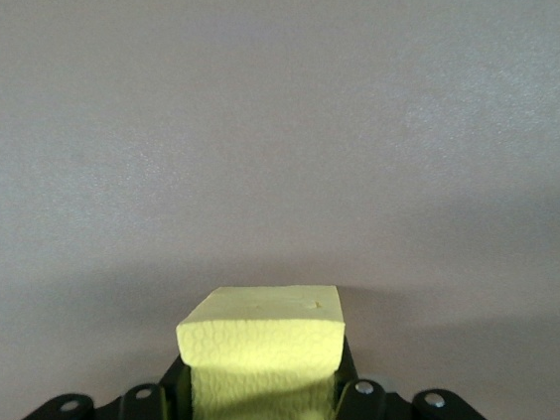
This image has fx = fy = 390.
greater camera distance (the point at [275, 370], the point at [506, 283])	the point at [506, 283]
closer: the point at [213, 296] or the point at [79, 235]	the point at [213, 296]
the point at [245, 180] distance from the point at [506, 283]	0.133 metres
depth at the point at [340, 11]	0.182 metres
